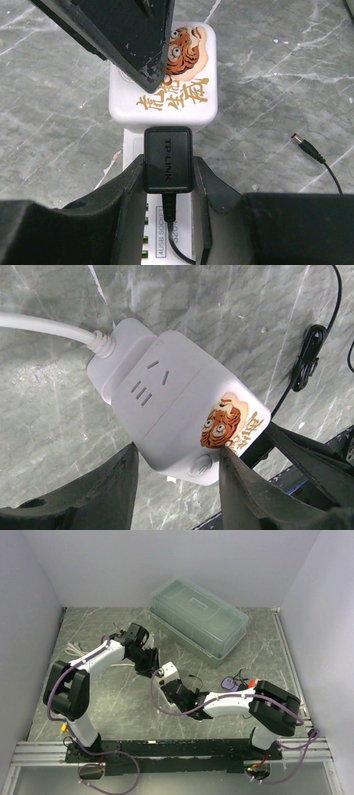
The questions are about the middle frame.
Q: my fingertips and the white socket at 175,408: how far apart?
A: Something like 0.030 m.
